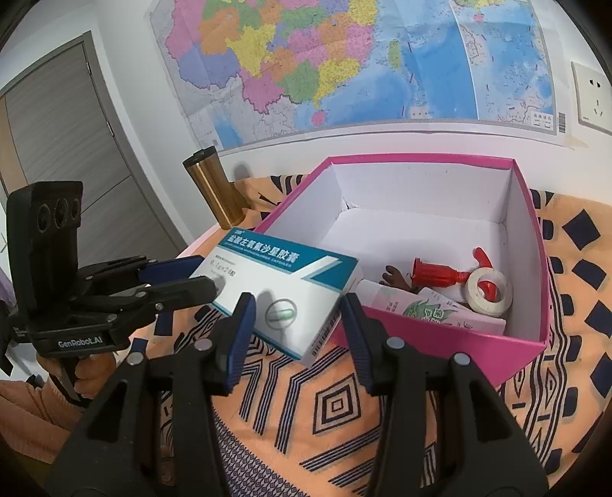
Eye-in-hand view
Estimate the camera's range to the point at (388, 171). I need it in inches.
12.5 inches

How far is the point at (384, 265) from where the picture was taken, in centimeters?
29.0 centimeters

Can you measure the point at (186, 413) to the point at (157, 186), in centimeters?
149.0 centimeters

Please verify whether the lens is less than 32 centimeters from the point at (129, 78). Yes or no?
No

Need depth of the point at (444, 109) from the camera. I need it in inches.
9.6 inches

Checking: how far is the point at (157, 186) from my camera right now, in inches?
48.4 inches

